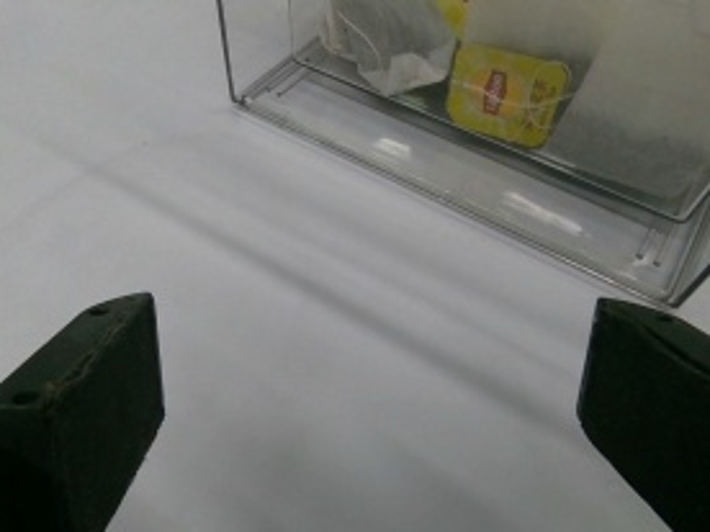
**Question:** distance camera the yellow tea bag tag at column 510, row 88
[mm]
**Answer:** I'd estimate 162 millimetres.

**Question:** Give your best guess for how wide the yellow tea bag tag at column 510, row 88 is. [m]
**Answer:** Somewhere near 0.03 metres.

